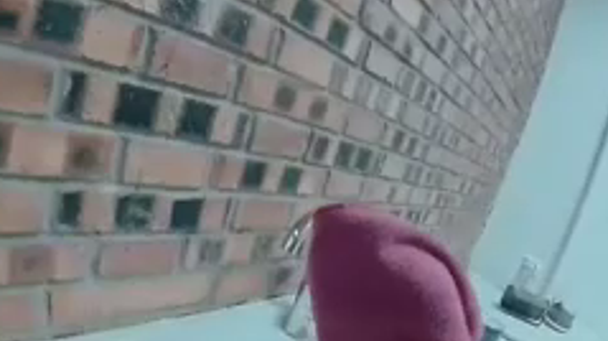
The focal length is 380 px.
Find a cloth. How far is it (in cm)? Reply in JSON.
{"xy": [387, 301], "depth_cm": 15.0}
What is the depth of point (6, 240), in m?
0.311
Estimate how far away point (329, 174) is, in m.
0.674
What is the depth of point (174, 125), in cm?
40.9
